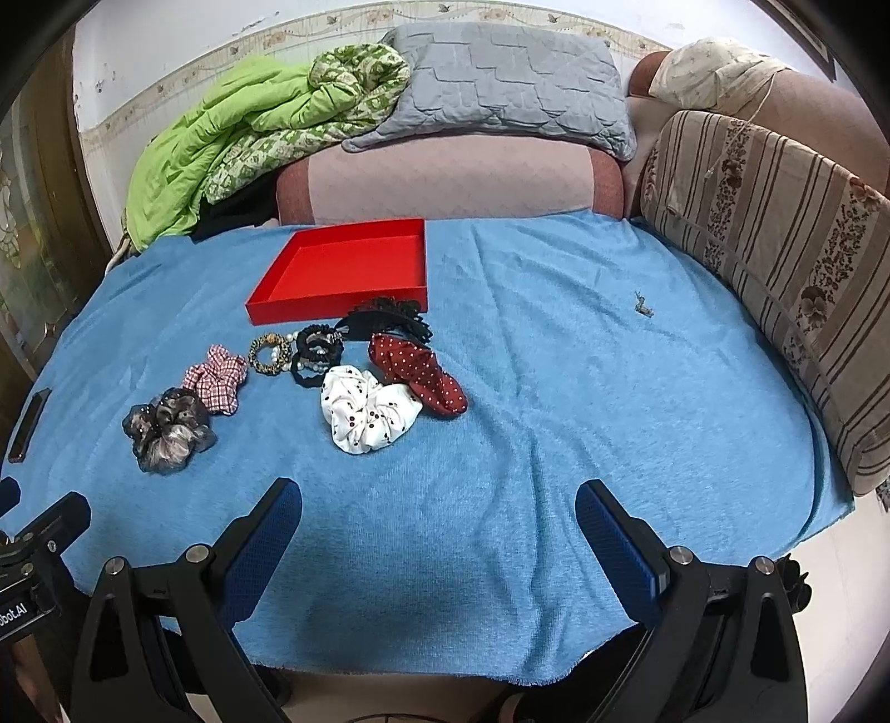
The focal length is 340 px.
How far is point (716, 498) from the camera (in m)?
0.216
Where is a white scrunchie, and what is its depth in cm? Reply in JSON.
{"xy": [367, 415], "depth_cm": 24.9}
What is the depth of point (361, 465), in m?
0.261
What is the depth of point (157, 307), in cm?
44.3
